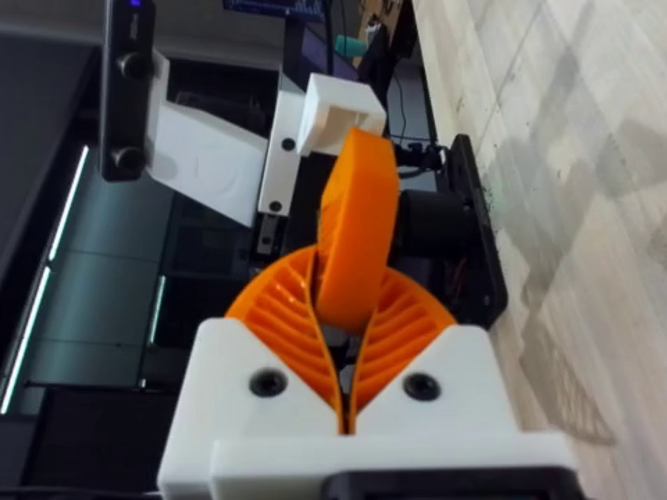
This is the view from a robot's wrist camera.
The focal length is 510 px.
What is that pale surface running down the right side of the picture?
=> A light tabletop
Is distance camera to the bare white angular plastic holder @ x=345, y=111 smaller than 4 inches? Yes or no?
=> No.
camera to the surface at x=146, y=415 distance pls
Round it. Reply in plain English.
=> The camera is 70 inches from the surface at x=146, y=415.
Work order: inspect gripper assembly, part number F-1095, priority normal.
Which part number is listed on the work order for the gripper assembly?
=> F-1095
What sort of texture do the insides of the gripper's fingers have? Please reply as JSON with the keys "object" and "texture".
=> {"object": "gripper fingers", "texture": "ribbed"}
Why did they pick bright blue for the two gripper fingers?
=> The gripper fingers are actually orange, not blue.
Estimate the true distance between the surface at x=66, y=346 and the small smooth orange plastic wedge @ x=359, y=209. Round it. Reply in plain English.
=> 149 inches
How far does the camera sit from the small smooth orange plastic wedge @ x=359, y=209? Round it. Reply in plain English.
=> Maybe 6 inches.
